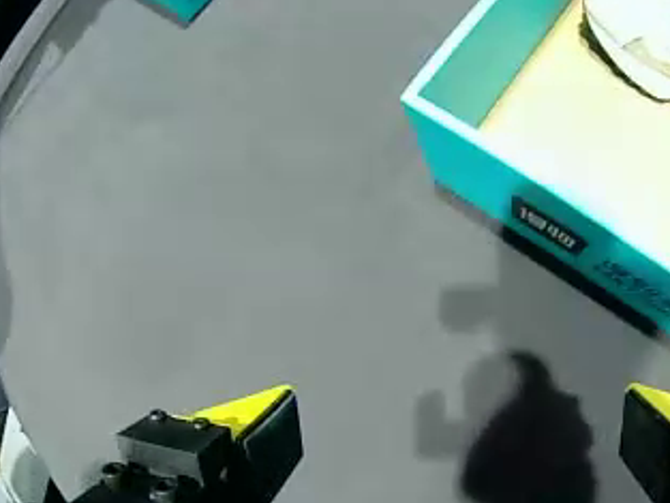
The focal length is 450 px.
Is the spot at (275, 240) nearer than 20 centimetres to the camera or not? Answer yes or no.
No
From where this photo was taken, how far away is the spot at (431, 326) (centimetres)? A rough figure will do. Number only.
36
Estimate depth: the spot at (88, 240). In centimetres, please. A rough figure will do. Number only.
52
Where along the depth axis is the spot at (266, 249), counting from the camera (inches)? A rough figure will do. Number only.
17
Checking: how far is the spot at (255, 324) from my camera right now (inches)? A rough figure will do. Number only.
16
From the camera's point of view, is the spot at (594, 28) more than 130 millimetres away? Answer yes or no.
Yes
